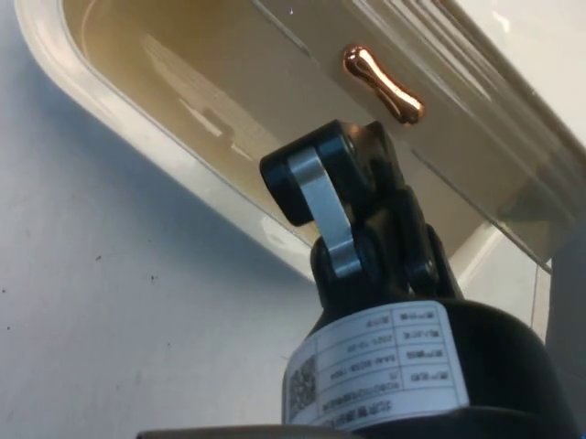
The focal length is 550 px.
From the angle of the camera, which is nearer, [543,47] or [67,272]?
[543,47]

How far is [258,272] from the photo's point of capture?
1.600 feet

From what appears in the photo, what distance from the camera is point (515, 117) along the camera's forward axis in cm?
26.0

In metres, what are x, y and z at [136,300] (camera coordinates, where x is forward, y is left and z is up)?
(0.461, 0.130, -0.059)

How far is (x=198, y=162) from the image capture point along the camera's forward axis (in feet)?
1.083

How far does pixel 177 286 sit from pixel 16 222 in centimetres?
13.1

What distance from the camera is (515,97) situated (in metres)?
0.250

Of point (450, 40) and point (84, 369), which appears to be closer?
point (450, 40)

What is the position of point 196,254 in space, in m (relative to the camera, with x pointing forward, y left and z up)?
(0.470, 0.083, -0.021)

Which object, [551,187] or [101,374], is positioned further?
[101,374]

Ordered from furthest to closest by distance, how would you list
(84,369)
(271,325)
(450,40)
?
(271,325) > (84,369) > (450,40)

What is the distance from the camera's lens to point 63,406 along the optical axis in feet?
1.491

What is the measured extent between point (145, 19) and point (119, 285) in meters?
0.212

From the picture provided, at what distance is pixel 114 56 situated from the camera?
0.431 metres

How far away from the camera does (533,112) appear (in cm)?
25.2

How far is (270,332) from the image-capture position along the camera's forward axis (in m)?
0.498

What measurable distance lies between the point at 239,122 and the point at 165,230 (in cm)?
10.9

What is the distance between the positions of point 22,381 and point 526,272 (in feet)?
1.551

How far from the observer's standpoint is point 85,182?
438 millimetres

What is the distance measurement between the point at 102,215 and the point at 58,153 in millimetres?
57

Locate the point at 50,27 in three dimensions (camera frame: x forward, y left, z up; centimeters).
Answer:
(29.6, 12.9, 10.6)

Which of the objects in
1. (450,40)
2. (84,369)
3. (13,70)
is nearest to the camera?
(450,40)

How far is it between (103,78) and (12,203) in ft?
0.569
